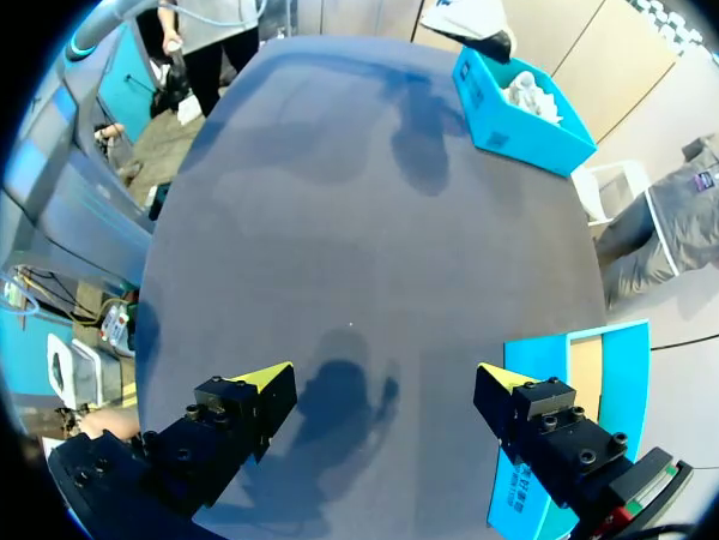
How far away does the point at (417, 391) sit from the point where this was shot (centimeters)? 32.1
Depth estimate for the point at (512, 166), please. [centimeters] 46.0
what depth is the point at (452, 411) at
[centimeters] 31.3
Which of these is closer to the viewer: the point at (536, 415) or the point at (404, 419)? point at (536, 415)
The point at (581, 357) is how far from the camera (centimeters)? 33.3
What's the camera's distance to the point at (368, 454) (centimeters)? 29.0
